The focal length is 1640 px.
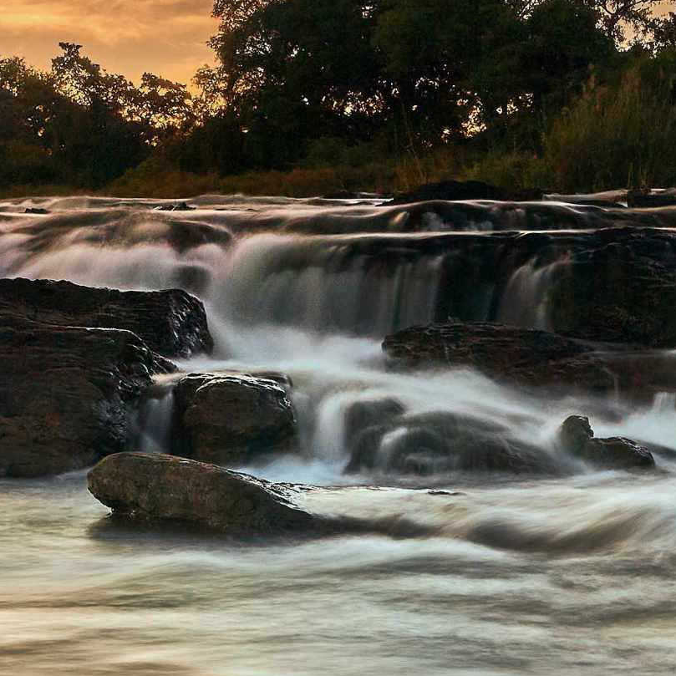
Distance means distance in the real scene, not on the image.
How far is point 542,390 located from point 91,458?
11.4 ft

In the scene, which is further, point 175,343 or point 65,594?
point 175,343

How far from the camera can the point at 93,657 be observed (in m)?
6.05

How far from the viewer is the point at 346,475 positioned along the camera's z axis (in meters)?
10.9

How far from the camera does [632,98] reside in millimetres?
27744

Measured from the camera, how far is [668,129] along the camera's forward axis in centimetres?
2730

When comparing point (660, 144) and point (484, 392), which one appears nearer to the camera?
point (484, 392)

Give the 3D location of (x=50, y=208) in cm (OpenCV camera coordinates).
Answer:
(-399, -180, 2277)

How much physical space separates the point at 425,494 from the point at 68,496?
2.17 m

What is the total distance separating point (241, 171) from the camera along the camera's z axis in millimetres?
48090

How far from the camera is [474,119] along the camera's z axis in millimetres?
48809

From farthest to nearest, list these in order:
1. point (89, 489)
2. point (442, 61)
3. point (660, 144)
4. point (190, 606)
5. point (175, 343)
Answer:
1. point (442, 61)
2. point (660, 144)
3. point (175, 343)
4. point (89, 489)
5. point (190, 606)

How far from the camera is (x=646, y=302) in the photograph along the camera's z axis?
1429 centimetres

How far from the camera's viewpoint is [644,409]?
1212cm

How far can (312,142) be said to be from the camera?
4702 centimetres

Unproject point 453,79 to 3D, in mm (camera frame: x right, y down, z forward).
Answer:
(3421, -7693, 49822)

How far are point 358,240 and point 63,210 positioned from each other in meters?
7.26

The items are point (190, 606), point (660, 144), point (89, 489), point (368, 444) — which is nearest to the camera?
point (190, 606)

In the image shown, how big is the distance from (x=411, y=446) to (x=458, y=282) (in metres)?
4.35

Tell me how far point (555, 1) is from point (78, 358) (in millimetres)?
38917

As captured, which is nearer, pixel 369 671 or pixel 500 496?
pixel 369 671

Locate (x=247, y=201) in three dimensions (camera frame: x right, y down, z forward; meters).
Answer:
(-1.28, -1.93, 23.38)

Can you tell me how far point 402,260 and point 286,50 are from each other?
116 ft
